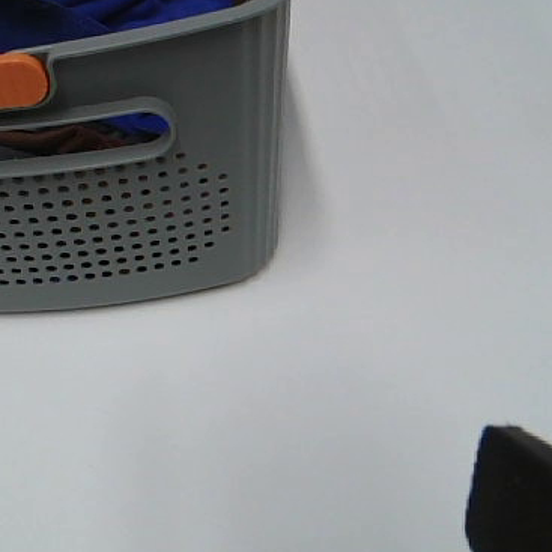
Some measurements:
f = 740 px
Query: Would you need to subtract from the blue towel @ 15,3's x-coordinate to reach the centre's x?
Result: no
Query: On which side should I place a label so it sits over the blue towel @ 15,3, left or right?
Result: left
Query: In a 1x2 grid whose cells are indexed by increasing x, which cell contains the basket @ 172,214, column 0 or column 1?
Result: column 0
